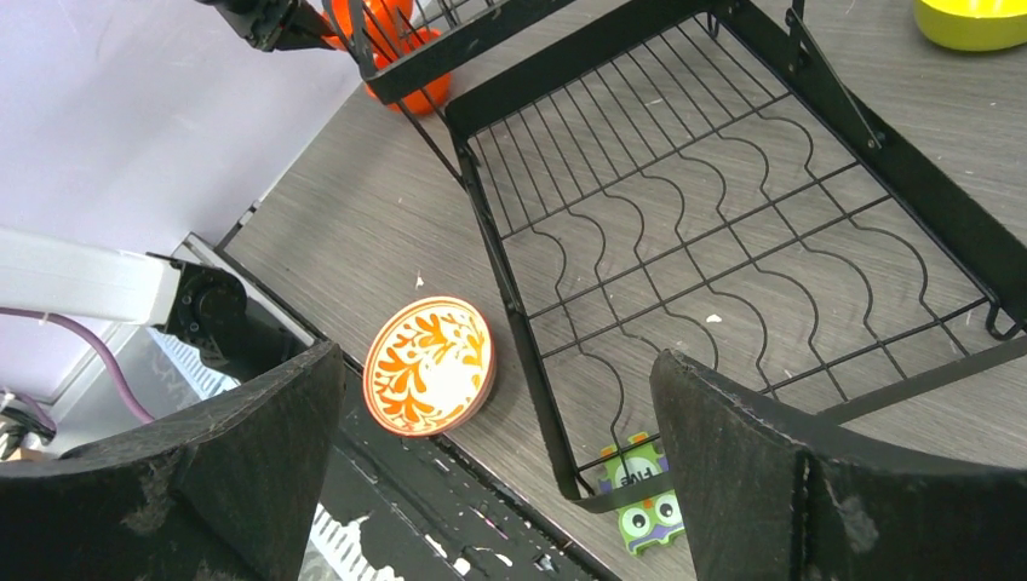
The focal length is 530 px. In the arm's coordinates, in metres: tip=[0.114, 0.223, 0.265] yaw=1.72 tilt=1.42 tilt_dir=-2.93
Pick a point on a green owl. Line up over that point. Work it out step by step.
Green owl: at (650, 523)
Going straight down, the gripper lands at: (637, 485)
Offset right in the picture ≈ -0.001 m
Offset up in the picture ≈ -0.016 m
Picture right, in the arm's axes = (cos(yaw), sin(yaw)) = (cos(1.72), sin(1.72)) = (-0.149, 0.989)
Picture up, in the arm's axes = (-sin(yaw), cos(yaw)) = (-0.989, -0.149)
Move = offset right × picture right + offset up × picture up = -0.001 × (-0.149, 0.989) + (-0.016) × (-0.989, -0.149) = (0.016, 0.001) m
Target = tip + move = (0.114, 0.223) + (0.016, 0.001) = (0.130, 0.224) m
Distance to move = √(0.016² + 0.001²) = 0.016 m
Lined up before moving (within 0.02 m)? 0.016 < 0.02, so yes
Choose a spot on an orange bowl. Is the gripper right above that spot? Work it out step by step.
Orange bowl: at (429, 366)
Going straight down, the gripper lands at: (637, 485)
Offset right in the picture ≈ -0.173 m
Offset up in the picture ≈ 0.120 m
Picture right, in the arm's axes = (cos(yaw), sin(yaw)) = (cos(1.72), sin(1.72)) = (-0.149, 0.989)
Picture up, in the arm's axes = (-sin(yaw), cos(yaw)) = (-0.989, -0.149)
Move = offset right × picture right + offset up × picture up = -0.173 × (-0.149, 0.989) + 0.120 × (-0.989, -0.149) = (-0.093, -0.189) m
Target = tip + move = (0.114, 0.223) + (-0.093, -0.189) = (0.021, 0.034) m
Distance to move = √((-0.093)² + (-0.189)²) = 0.211 m
Lined up (within 0.02 m)? 0.211 ≥ 0.02, so no
